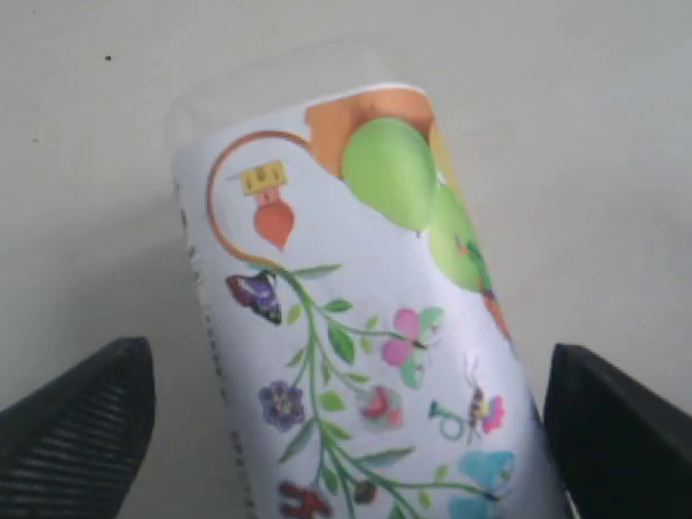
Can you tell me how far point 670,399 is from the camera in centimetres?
16.1

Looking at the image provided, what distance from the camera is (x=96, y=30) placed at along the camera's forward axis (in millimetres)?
191

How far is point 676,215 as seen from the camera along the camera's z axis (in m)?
0.169

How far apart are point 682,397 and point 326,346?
0.123 meters

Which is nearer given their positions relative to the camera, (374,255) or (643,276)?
(374,255)

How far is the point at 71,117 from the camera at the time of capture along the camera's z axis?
18.7 cm

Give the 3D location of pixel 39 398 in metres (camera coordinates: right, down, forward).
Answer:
(-0.048, 0.022, 0.090)

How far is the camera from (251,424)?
0.091 m

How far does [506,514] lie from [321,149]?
0.065m

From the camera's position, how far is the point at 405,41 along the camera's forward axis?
0.184m

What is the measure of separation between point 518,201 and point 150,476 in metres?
0.136

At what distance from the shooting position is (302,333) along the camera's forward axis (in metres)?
0.090

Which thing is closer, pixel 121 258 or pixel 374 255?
pixel 374 255

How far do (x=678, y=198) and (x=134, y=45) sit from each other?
0.595 ft

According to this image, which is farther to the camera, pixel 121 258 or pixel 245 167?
pixel 121 258

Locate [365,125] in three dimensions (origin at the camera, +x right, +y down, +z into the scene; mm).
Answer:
(3, -23, 93)

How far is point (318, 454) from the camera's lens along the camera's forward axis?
89 mm

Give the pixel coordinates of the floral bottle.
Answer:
(365, 269)
